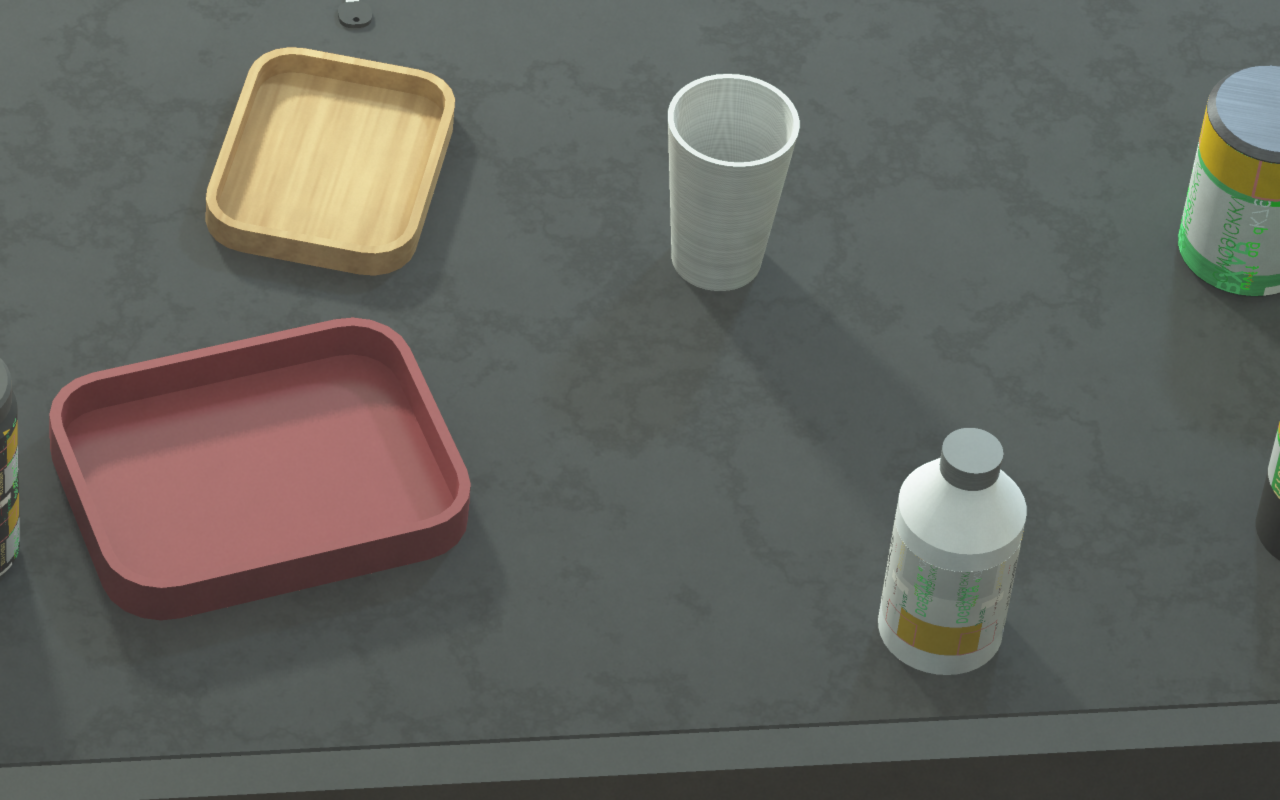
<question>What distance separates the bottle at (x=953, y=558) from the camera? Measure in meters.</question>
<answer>2.51 metres</answer>
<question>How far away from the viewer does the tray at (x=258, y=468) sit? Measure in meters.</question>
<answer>2.63 metres</answer>
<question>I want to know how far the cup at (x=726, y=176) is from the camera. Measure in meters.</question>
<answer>2.67 metres</answer>
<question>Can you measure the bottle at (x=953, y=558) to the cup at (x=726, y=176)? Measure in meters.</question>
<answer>0.27 metres</answer>
